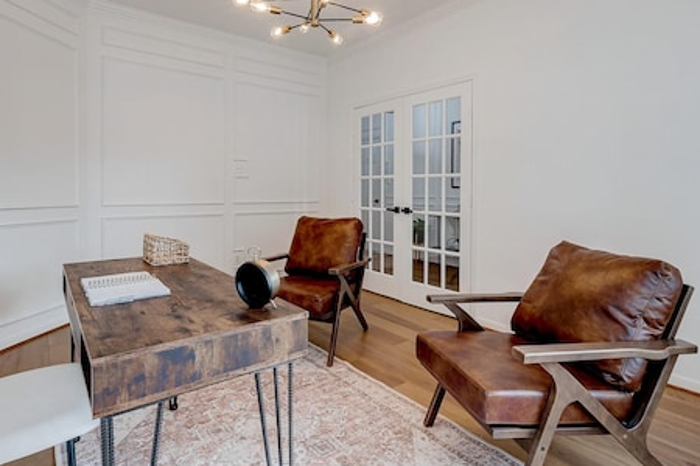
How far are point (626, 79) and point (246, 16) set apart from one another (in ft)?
10.4

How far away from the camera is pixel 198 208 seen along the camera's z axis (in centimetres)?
414

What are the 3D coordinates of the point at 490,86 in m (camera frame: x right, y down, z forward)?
(1.14, -1.21, 3.25)

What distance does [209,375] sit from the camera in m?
1.15

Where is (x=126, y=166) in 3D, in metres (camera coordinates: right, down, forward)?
(-2.07, -0.62, 3.64)

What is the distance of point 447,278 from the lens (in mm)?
3788

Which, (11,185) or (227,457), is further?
(11,185)

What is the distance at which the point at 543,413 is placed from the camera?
1.50 m

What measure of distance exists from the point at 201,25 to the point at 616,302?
412 centimetres

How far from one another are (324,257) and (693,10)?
2.77 m

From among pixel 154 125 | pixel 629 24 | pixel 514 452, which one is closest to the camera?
pixel 514 452

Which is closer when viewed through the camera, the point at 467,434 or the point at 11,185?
the point at 467,434

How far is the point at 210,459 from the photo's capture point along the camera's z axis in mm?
1795

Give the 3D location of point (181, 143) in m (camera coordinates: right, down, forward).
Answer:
(-1.70, -0.91, 3.96)

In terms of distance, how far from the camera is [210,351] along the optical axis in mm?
1138

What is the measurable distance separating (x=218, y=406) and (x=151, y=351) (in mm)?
1304

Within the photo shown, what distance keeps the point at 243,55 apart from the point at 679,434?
453 cm

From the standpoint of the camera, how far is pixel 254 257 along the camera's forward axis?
1.61 metres

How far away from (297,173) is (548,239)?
2.88 metres

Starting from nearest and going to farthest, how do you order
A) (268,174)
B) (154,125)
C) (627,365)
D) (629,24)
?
1. (627,365)
2. (629,24)
3. (154,125)
4. (268,174)

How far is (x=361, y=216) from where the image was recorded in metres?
4.63

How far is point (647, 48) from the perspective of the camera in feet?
8.02
